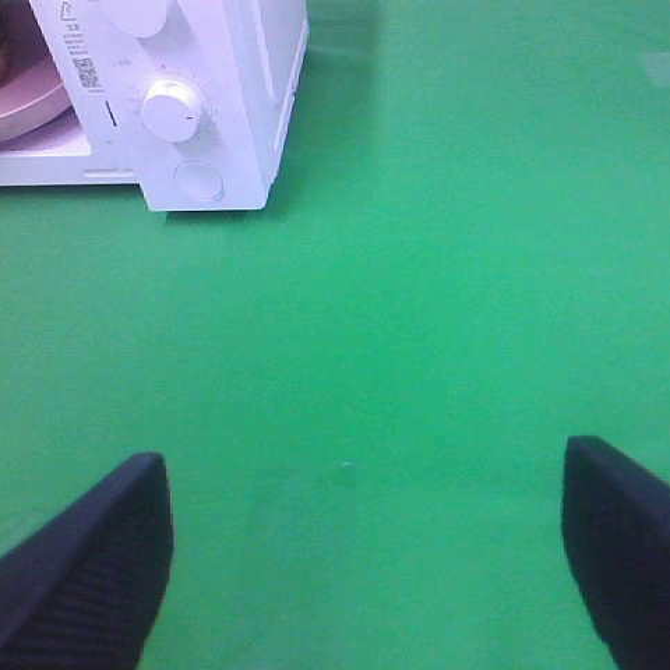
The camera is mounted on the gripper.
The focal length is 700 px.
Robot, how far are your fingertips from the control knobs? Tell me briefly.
Straight-line range from the fingertips to the control knobs: 0.384m.
